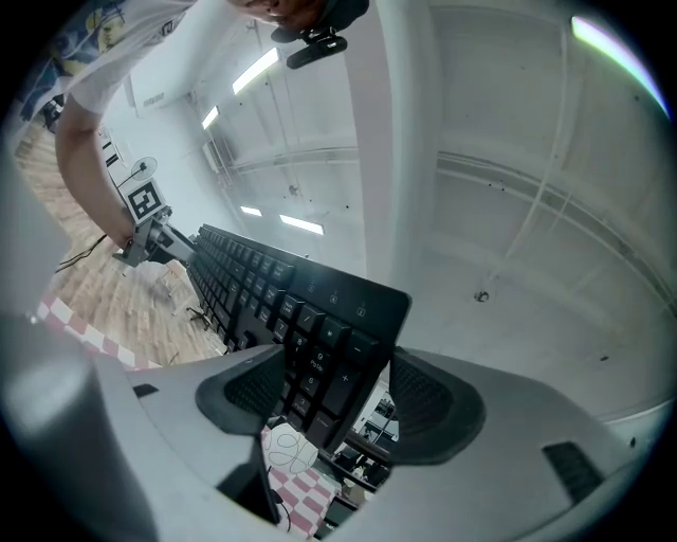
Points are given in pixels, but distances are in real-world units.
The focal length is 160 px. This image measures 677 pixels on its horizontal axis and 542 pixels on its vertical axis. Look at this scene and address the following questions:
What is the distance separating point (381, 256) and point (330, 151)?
7.060 feet

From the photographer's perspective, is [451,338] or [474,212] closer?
[474,212]

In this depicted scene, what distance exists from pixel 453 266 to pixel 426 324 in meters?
2.050

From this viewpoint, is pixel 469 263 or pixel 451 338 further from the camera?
pixel 451 338

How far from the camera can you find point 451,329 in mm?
3185

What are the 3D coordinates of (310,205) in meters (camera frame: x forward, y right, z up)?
(3.857, -0.638, 1.559)

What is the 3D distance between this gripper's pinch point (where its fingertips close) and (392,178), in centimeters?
99.6

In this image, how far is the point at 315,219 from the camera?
4.147 metres

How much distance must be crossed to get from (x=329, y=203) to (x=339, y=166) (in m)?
0.945

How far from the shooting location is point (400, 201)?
41.91 inches

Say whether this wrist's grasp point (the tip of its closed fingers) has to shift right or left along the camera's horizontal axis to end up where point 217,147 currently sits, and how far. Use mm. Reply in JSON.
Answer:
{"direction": "left", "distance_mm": 3707}

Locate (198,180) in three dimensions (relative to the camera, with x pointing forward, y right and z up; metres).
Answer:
(4.075, -4.743, 3.008)

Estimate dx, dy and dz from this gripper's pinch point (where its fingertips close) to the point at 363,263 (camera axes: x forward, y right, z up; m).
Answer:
(4.093, 0.744, 0.171)

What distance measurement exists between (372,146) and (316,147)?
2199 mm

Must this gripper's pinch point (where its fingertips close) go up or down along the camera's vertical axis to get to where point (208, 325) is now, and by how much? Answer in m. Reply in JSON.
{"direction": "down", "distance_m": 1.363}

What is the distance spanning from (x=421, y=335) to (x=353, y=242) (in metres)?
3.267

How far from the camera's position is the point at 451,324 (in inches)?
121.27

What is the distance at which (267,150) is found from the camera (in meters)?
3.022

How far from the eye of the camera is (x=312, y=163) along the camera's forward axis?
273.0 cm

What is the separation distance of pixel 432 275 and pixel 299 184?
3.491m

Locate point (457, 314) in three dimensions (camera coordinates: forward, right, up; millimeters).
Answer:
(2797, 2555, -996)

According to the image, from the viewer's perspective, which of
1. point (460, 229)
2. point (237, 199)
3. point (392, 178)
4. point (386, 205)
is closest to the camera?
point (392, 178)

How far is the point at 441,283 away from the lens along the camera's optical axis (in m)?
2.628

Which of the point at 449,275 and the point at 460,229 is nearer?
the point at 460,229

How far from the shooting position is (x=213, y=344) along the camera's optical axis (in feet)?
8.458

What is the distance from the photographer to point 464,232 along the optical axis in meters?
1.841

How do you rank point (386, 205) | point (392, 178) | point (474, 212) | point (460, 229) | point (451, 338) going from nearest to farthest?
point (392, 178)
point (386, 205)
point (474, 212)
point (460, 229)
point (451, 338)
